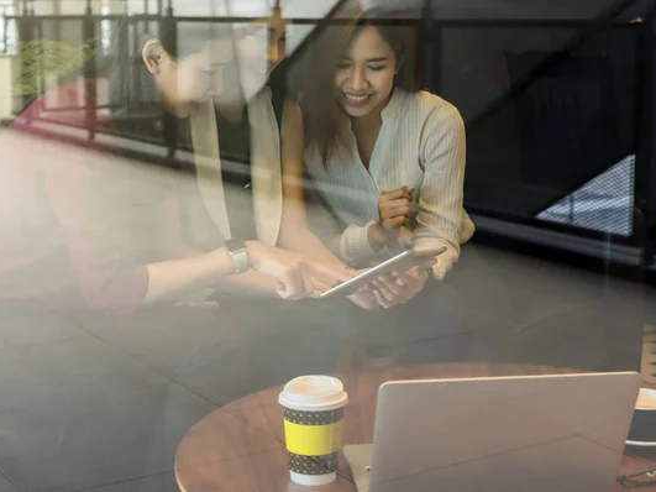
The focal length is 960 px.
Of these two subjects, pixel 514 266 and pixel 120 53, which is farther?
pixel 514 266

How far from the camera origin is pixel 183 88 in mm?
1376

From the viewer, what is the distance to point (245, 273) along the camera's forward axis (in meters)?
1.52

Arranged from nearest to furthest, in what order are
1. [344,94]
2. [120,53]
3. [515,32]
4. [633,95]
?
[120,53] → [344,94] → [515,32] → [633,95]

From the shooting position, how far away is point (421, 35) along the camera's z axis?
68.7 inches

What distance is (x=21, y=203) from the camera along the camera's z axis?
130 centimetres

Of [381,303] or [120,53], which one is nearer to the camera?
[120,53]

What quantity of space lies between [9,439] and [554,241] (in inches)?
60.6

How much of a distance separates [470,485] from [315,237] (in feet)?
2.33

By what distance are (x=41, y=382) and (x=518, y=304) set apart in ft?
4.05

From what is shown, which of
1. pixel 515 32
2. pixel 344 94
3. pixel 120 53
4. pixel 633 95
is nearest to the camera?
pixel 120 53

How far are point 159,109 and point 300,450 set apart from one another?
0.59 meters

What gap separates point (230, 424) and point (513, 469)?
1.11 ft

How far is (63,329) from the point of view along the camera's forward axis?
1.44 m

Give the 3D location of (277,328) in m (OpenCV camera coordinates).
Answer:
(-0.09, 0.14, 1.62)

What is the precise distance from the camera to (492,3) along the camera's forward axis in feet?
6.44

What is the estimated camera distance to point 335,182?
164 centimetres

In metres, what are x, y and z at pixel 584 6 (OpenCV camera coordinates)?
(0.61, -0.56, 2.25)

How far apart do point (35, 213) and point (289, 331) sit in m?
0.51

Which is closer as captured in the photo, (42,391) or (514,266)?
(42,391)

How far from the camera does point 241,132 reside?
4.87 feet

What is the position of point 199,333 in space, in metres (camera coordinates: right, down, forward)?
(-0.21, 0.14, 1.55)

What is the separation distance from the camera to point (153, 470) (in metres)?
1.66
